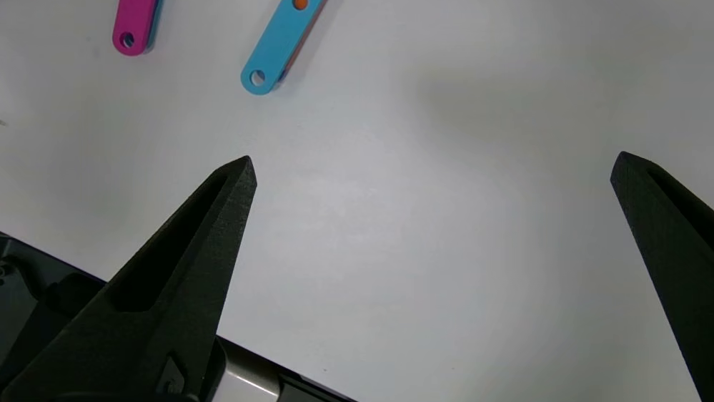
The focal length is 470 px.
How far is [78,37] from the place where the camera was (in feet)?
1.009

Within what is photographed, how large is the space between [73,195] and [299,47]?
185 mm

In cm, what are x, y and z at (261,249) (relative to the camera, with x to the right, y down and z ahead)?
(-6.2, 3.2, 31.4)

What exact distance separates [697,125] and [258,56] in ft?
0.852

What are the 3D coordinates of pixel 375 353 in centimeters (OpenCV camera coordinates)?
(1.3, 10.2, 31.5)

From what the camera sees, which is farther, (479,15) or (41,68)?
(41,68)

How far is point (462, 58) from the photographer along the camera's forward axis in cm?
26.9

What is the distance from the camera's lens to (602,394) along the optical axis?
293mm

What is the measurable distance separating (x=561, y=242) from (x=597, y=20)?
0.433 feet

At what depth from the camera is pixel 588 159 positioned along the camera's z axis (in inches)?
10.51

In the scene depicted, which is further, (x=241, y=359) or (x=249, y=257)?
(x=241, y=359)

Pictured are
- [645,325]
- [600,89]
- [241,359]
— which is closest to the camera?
[600,89]

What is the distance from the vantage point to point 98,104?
31.4 cm

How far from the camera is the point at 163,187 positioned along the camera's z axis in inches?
12.53

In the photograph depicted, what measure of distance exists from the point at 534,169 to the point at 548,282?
7.2cm

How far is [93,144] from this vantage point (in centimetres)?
32.1

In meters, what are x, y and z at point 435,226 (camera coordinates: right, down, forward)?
(0.050, 0.016, 0.291)

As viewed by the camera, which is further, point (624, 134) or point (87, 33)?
point (87, 33)

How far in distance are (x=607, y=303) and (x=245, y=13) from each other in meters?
0.287

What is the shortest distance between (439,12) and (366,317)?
0.647 ft

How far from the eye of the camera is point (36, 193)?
0.335m

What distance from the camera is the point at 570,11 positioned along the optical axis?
0.832ft

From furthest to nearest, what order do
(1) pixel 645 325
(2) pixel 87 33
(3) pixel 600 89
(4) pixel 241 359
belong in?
1. (4) pixel 241 359
2. (2) pixel 87 33
3. (1) pixel 645 325
4. (3) pixel 600 89
